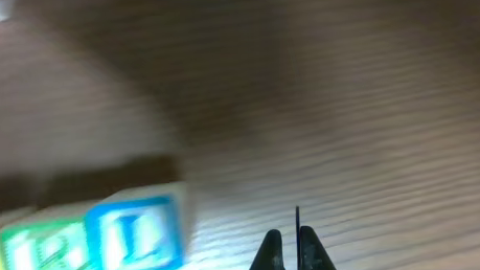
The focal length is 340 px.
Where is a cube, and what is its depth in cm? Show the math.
Position in the image: (136, 248)
Edge pixels: (89, 245), (179, 231)
Size in the image = sqrt((179 - 89)^2 + (245 - 231)^2) = 91 px
True size ≈ 3.1 cm
Depth = focal length * true size / size in the image = 340 * 3.1 / 91 = 11.6 cm
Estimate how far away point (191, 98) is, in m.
0.154
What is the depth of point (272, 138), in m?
0.160
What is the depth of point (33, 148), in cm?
14.3
